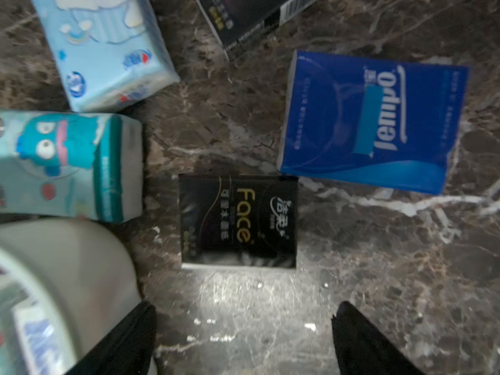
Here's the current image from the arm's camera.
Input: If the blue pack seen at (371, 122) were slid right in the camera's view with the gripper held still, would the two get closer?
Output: No.
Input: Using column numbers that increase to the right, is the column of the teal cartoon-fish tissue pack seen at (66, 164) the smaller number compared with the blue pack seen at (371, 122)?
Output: Yes.
